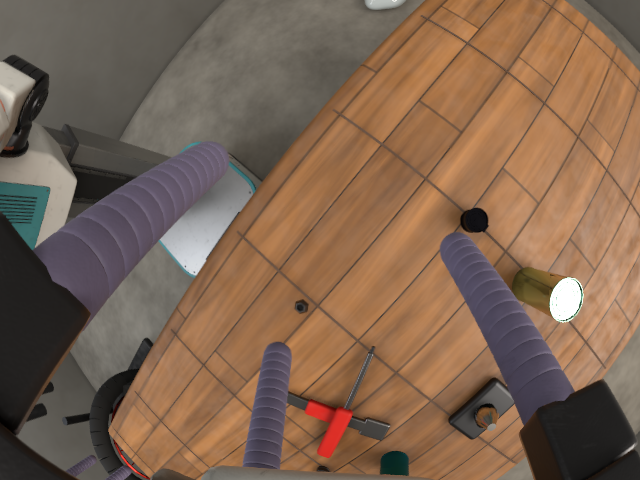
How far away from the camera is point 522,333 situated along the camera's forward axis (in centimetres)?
6.9

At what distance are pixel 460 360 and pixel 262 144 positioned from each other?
1252 millimetres

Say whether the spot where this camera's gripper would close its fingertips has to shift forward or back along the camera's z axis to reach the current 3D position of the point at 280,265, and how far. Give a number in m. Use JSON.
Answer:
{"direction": "forward", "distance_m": 0.359}

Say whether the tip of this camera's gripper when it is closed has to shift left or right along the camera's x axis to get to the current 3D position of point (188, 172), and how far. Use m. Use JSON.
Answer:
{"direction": "left", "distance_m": 0.036}

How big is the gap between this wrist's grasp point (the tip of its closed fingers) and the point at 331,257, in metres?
0.340

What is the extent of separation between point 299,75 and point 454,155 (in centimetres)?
115.8

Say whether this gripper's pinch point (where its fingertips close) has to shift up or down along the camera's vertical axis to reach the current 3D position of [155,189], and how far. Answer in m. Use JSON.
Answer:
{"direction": "up", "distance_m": 0.022}

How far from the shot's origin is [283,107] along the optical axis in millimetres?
1331

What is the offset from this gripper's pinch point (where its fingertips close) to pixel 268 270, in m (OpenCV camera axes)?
(-0.088, 0.043, 0.364)

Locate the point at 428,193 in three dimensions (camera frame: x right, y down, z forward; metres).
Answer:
(0.172, -0.074, 0.443)

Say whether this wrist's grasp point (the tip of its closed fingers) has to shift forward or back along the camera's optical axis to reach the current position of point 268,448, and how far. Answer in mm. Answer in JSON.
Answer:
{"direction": "back", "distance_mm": 35}

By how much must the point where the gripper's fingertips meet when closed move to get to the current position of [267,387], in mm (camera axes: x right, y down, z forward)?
(-25, 65, -5)

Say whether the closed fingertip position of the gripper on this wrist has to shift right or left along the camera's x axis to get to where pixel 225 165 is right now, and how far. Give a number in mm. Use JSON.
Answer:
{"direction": "left", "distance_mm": 34}

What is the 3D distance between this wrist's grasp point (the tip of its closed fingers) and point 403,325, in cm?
36.7

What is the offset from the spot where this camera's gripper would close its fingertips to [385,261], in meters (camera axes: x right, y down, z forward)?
(0.106, 0.024, 0.320)

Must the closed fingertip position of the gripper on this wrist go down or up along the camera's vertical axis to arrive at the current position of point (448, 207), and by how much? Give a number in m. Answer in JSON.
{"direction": "up", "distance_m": 0.061}

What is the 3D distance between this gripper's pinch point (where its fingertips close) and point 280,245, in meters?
0.364

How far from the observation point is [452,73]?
1.391 ft

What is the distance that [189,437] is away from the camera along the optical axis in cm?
56.8

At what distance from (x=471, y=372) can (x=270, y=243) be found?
420mm
